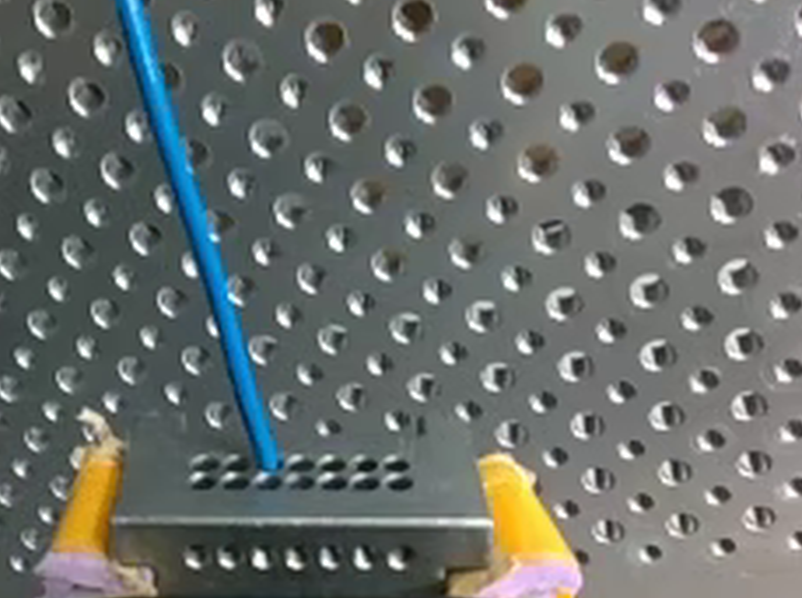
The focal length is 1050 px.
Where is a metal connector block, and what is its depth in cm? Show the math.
Pixel: (358, 522)
Endpoints: (117, 507), (485, 511)
Size in pixels = √((485 - 117)² + (511 - 507)²) = 368 px
Actual size ≈ 4.0 cm
Distance from the camera = focal length · actual size / size in pixels = 1050 · 4.0 / 368 = 11.4 cm
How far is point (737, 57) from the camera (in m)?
0.225
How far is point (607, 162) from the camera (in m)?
0.242
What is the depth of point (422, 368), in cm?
28.4
